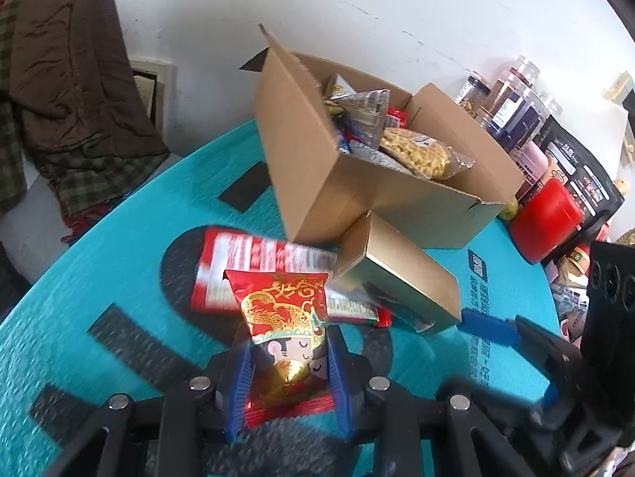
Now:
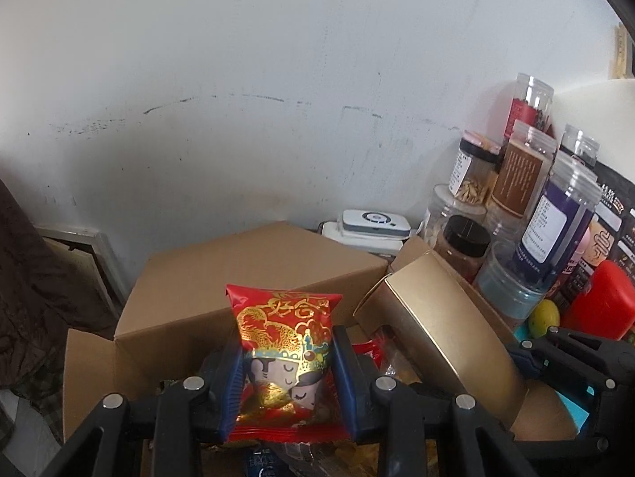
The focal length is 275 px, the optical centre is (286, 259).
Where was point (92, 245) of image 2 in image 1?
[158, 74]
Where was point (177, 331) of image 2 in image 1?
[306, 59]
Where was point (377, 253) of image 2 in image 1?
hidden
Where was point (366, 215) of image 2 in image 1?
hidden
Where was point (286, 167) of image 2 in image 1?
[353, 51]
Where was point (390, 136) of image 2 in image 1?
[425, 57]
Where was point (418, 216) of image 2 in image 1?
hidden
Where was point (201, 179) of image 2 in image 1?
[289, 40]
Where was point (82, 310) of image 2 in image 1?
[133, 116]
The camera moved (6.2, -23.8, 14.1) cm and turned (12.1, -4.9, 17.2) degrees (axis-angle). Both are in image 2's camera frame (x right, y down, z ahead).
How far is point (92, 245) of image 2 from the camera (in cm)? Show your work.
In image 1: (158, 74)
Lens distortion: too large to triangulate
Depth by eye ≈ 57.3 cm
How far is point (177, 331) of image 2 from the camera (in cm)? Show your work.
In image 1: (306, 59)
Lens distortion: too large to triangulate
Depth by eye ≈ 18.0 cm
